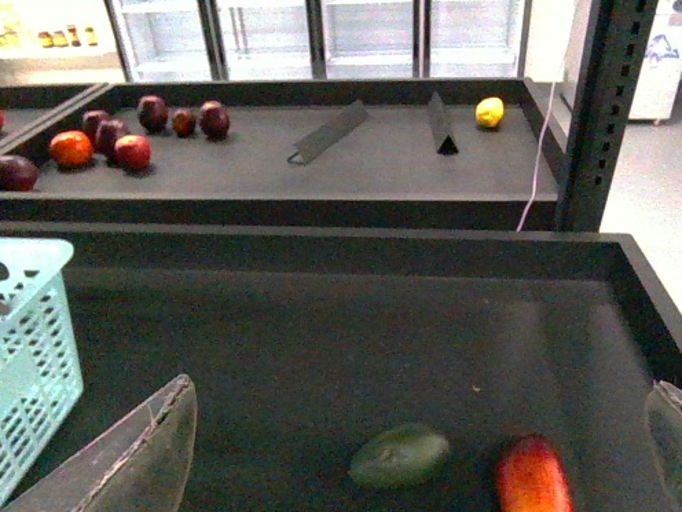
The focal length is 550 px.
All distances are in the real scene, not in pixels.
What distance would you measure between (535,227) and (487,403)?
37.4 centimetres

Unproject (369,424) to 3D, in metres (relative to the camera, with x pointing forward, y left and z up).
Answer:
(0.584, -0.031, -0.182)

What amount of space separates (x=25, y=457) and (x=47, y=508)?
0.58 m

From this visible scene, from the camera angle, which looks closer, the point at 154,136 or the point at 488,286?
the point at 488,286

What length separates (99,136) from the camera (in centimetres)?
129.5

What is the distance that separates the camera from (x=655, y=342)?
62.6cm

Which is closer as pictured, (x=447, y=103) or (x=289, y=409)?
(x=289, y=409)

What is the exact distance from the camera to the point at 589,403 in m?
0.59

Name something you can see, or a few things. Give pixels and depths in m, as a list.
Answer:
- oval fruit [535,498]: 0.441 m

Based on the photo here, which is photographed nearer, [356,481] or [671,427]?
[671,427]

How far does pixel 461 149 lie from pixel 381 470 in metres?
0.88

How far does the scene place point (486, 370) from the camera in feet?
2.13

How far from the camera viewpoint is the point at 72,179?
3.970 ft

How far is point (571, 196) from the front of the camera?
784 millimetres

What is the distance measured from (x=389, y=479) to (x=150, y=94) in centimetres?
140.0

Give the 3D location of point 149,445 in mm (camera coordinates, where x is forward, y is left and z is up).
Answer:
(81, 28, -28)

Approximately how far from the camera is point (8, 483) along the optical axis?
0.53m

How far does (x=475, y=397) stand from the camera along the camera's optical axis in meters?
0.61
